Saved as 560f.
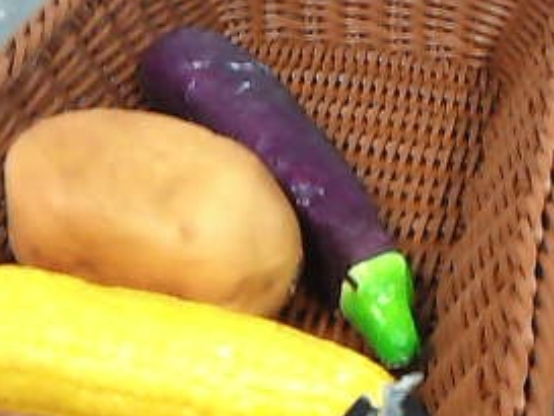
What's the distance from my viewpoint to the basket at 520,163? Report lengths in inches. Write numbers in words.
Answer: Eleven inches
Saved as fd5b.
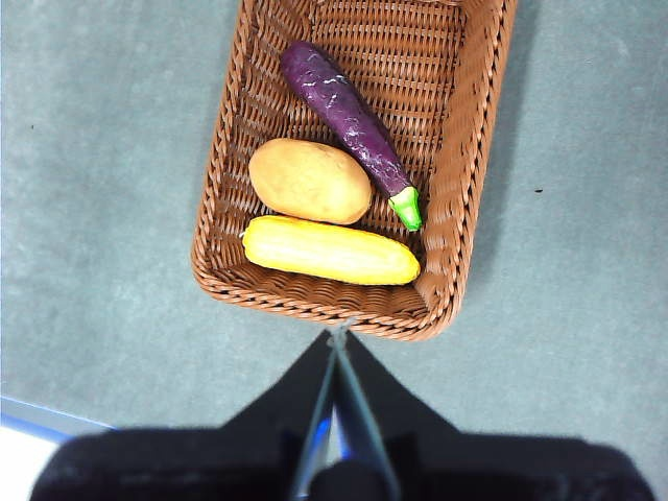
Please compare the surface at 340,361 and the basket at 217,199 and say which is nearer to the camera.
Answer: The surface at 340,361
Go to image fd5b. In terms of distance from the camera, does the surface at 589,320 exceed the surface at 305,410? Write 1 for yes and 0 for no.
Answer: 1
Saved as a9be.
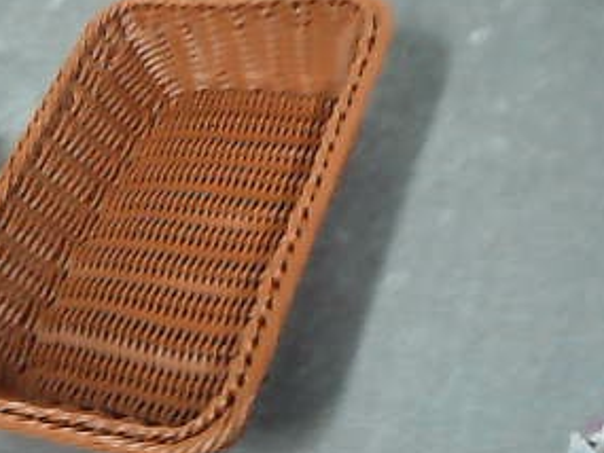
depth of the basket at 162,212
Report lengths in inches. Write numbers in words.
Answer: Twenty-one inches
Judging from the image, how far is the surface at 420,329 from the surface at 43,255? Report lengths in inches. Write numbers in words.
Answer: Eight inches
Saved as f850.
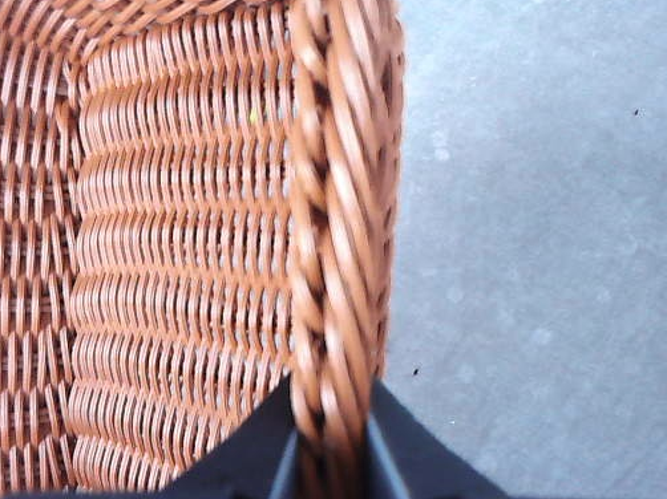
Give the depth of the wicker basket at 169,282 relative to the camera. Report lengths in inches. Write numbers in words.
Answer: Eight inches
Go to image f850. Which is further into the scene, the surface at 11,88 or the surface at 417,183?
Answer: The surface at 417,183
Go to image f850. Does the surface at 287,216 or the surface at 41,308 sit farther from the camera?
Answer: The surface at 41,308
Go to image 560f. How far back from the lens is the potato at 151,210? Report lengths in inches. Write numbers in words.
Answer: Ten inches
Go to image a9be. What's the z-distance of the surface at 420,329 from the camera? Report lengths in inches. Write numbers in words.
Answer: Eighteen inches
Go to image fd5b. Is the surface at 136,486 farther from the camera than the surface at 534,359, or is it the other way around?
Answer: The surface at 534,359
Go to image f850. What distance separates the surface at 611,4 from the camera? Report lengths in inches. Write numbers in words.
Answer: Eighteen inches
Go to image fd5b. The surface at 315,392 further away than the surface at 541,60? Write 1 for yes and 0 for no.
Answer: 0
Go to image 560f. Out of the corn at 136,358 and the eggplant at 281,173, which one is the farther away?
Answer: The eggplant
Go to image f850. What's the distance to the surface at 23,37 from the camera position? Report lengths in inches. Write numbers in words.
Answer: Nine inches
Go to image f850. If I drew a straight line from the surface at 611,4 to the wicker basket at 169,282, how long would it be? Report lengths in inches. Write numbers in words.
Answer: Sixteen inches
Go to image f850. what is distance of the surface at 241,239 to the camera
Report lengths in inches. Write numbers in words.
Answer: Seven inches
